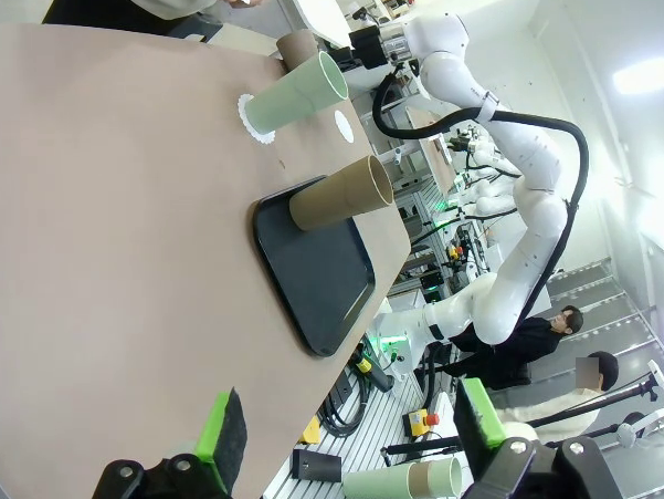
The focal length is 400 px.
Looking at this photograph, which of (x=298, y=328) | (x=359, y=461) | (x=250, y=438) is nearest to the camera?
(x=250, y=438)

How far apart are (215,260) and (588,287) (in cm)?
577.3

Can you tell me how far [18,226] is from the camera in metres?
0.264

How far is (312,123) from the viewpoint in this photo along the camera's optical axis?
0.865m

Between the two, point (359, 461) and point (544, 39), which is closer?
point (359, 461)

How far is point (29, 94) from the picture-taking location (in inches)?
11.47

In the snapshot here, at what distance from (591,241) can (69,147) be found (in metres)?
6.240

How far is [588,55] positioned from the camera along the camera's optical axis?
3.016m

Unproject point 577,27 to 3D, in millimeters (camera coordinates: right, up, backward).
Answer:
(2381, 2159, -2933)

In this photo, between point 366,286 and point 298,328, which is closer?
point 298,328

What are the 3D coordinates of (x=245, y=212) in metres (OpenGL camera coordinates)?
(-0.123, 0.052, -0.559)

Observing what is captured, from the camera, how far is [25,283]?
0.260 meters

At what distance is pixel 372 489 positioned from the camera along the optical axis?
0.734 metres

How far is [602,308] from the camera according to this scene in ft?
13.705

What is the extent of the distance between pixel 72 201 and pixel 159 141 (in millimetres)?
156

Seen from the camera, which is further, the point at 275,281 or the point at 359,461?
the point at 359,461

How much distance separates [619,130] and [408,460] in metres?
3.786

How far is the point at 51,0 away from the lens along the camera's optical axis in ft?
3.926

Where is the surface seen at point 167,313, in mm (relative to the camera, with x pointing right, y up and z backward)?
(-171, -67, -388)

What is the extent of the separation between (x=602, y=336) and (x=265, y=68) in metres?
4.620

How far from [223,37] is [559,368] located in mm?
4447

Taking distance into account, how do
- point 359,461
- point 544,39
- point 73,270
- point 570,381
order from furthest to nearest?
point 544,39 > point 570,381 > point 359,461 > point 73,270

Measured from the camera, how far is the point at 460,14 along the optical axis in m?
3.378
